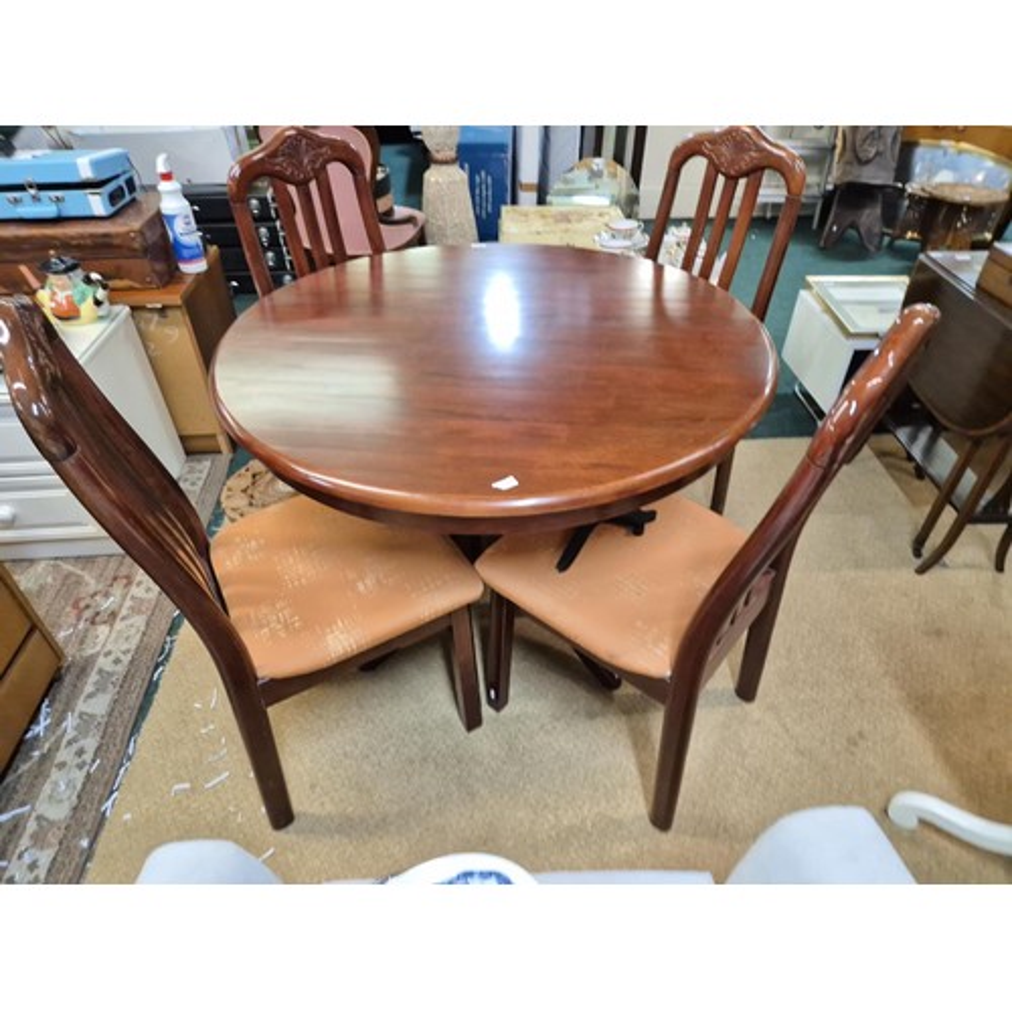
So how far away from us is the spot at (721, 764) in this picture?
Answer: ~143.6 cm.
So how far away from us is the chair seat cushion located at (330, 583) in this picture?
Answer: ~124.1 cm.
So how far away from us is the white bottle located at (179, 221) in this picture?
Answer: ~201.1 cm.
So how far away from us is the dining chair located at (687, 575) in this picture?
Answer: ~124.7 cm.
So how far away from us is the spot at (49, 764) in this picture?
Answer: ~145.0 cm.
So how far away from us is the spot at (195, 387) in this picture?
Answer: ~209.1 cm.
